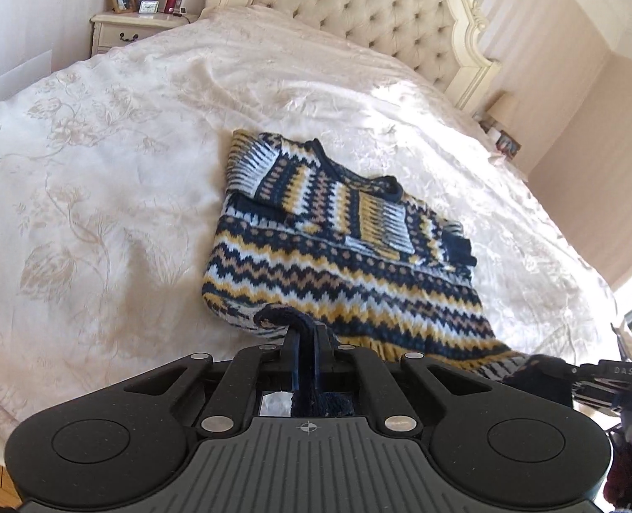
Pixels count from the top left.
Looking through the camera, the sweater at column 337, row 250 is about 0.360 m away.
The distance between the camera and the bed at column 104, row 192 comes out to 0.263 m.
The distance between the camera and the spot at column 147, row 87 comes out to 0.423 m.
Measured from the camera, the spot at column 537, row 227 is 0.834 m away.
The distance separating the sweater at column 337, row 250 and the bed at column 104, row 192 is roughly 0.267 m.
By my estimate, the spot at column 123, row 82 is 0.390 m from the camera.
